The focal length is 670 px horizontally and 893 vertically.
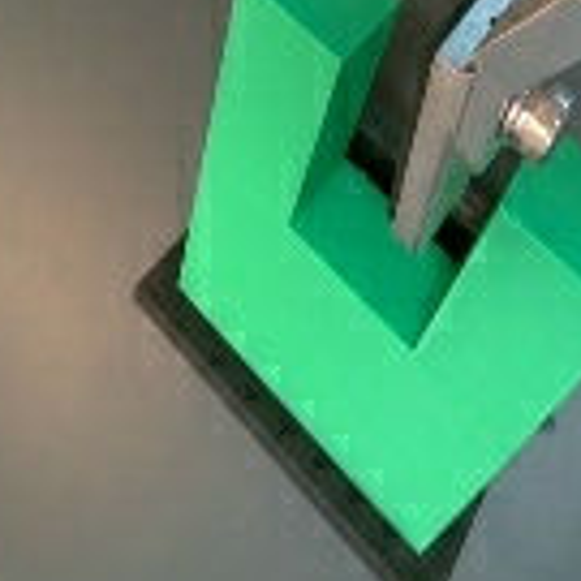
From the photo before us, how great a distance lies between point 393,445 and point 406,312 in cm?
3.3

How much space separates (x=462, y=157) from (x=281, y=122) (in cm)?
5.5

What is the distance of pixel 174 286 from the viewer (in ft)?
0.755

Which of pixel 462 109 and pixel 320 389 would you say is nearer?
pixel 462 109

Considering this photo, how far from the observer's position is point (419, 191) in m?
0.133

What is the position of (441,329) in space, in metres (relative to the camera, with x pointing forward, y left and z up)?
(0.166, -0.036, -0.007)

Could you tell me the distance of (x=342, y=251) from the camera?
183mm

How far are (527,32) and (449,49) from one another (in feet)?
0.051

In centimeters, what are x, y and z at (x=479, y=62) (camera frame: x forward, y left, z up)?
(10.8, -3.0, 2.8)

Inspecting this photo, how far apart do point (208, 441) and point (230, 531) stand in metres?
0.027

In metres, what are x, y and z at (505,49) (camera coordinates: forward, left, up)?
(0.104, -0.033, 0.028)

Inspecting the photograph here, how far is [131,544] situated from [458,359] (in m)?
0.164

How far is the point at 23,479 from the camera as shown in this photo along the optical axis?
0.288 m

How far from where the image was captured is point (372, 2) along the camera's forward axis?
15.9cm

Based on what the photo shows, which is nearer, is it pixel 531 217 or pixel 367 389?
pixel 531 217

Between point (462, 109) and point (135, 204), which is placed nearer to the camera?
point (462, 109)

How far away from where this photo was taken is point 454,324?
0.162 metres

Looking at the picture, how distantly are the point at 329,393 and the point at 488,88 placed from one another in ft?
0.352

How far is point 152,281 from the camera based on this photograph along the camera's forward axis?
228mm

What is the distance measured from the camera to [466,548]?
0.790ft

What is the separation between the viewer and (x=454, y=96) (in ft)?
0.377

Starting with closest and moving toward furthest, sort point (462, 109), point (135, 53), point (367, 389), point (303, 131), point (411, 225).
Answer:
point (462, 109), point (411, 225), point (303, 131), point (367, 389), point (135, 53)

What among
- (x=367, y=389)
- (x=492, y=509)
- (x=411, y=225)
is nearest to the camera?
(x=411, y=225)
